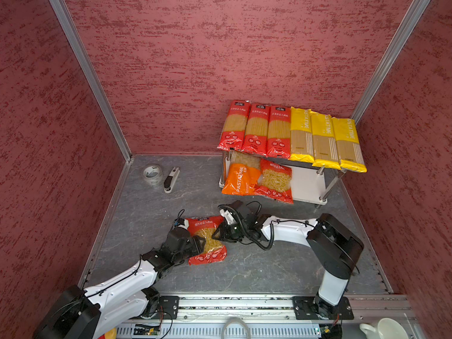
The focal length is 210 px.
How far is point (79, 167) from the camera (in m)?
0.85
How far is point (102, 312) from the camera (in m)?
0.45
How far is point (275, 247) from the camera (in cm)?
89.6
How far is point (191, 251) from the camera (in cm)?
77.1
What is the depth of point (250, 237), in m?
0.68
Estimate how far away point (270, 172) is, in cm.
100.6
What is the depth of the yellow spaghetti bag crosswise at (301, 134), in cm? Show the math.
Edge pixels: (290, 133), (312, 135)
Physical size ≈ 7.8 cm
Apparent size = √((312 − 290)² + (135 − 133)²) = 22 px
Distance from the camera = focal length × physical size ÷ apparent size = 210 × 7.8 ÷ 22 = 74.5 cm
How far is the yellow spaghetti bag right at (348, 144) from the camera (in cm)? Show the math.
Edge pixels: (337, 145), (359, 142)
Physical size ≈ 8.0 cm
Apparent size = √((359 − 337)² + (145 − 142)²) = 22 px
Distance from the camera = focal length × physical size ÷ apparent size = 210 × 8.0 ÷ 22 = 76.4 cm
